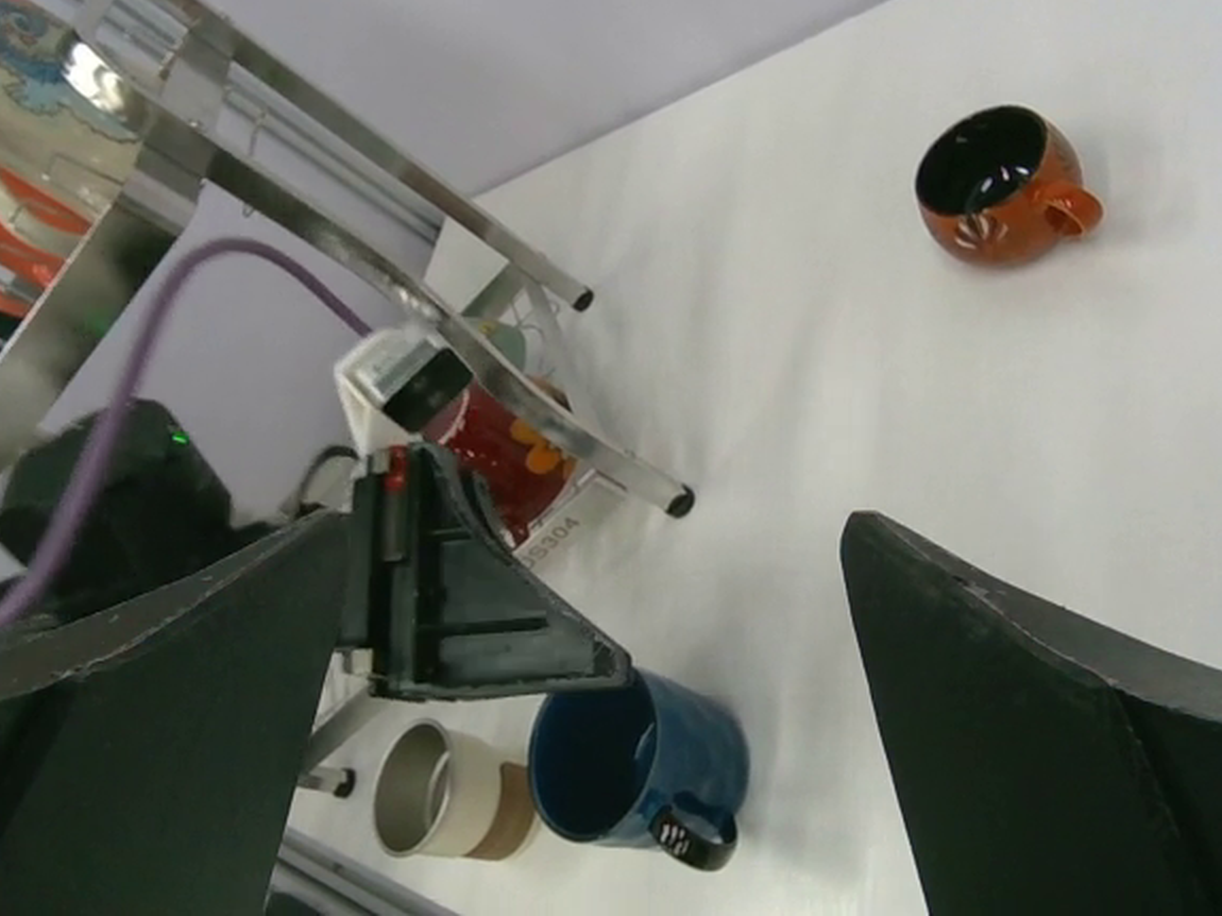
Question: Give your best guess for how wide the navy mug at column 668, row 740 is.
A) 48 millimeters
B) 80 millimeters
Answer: B

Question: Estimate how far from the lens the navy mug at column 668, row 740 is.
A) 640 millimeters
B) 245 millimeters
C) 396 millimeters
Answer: C

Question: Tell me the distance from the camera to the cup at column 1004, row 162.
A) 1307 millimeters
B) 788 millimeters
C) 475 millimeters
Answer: C

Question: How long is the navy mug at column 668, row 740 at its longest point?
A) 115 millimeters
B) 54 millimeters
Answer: A

